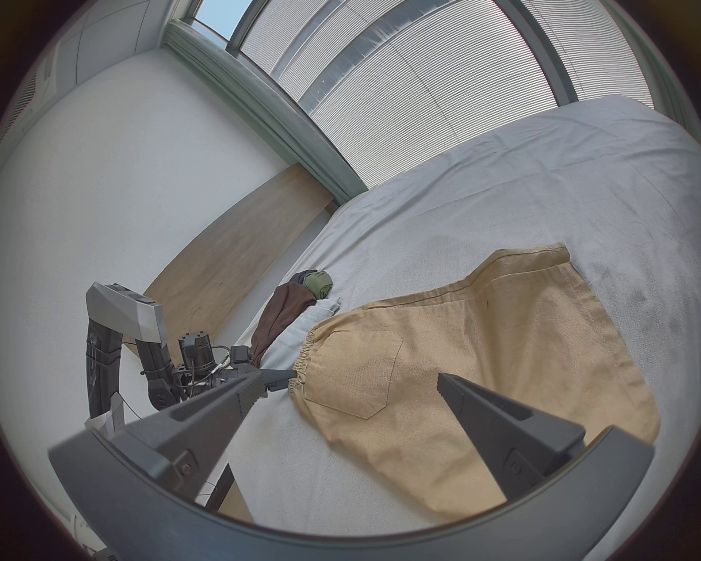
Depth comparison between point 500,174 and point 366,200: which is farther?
That would be point 366,200.
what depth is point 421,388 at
Point 421,388 sits about 16.9 centimeters away.
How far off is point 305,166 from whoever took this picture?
The camera is 122.6 centimeters from point 305,166.
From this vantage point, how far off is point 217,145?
Roughly 91.2 centimeters.
